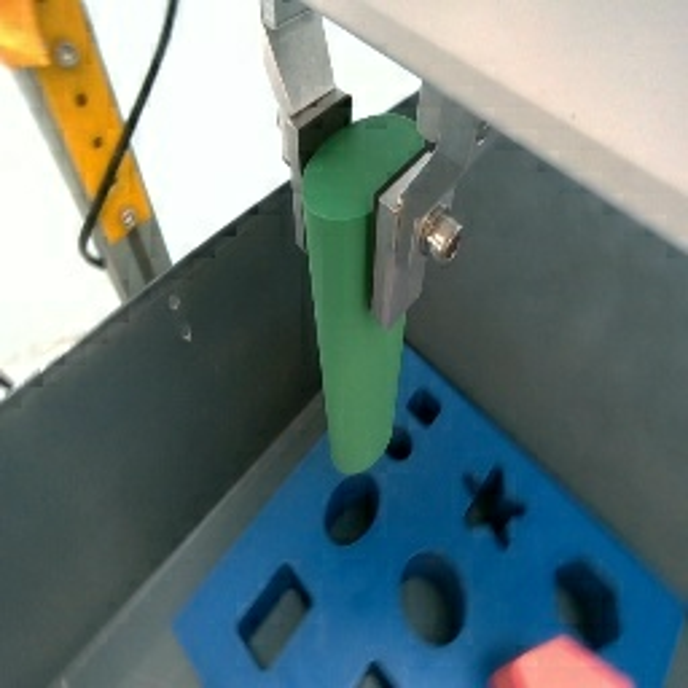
Q: Can the camera see the upright green rod right now? True or false?
A: true
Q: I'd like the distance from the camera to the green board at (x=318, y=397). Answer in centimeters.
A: green board not found
Q: Depth reading at the blue board at (x=296, y=579) in centimeters?
A: 27.7
